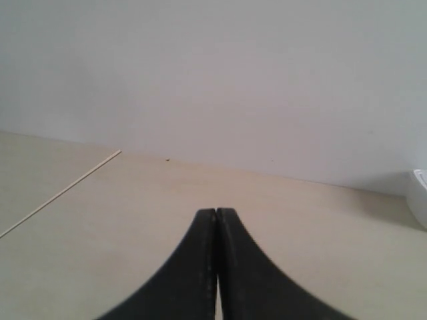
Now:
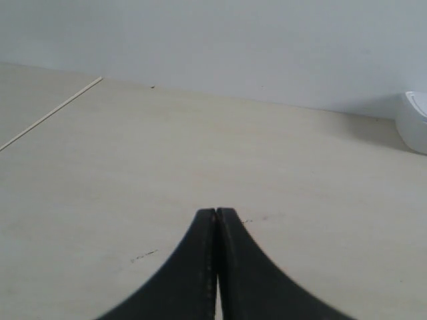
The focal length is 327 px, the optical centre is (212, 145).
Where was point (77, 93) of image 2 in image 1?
[96, 165]
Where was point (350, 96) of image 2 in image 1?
[359, 172]
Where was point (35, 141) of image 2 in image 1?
[53, 213]
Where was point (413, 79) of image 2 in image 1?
[419, 157]
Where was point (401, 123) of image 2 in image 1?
[412, 201]
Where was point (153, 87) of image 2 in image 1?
[168, 160]
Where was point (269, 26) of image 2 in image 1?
[278, 107]
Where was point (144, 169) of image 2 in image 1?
[157, 244]
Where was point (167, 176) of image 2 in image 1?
hidden
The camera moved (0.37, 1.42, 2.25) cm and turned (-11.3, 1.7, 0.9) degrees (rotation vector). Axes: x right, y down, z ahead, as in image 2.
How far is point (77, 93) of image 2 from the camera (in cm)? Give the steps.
In image 1: (96, 165)
Lens distortion: small
Corrected for the turn = (96, 165) rotated by (11.3, -1.7, -0.9) degrees = (84, 102)
Disparity in y = 102 - 93 = 9 px, too small to triangulate
Estimated depth ≈ 64.8 cm
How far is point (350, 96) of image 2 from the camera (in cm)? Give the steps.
In image 1: (359, 172)
Lens distortion: small
Corrected for the turn = (359, 172) rotated by (11.3, -1.7, -0.9) degrees = (348, 105)
Disparity in y = 105 - 96 = 9 px, too small to triangulate
Estimated depth ≈ 62.3 cm
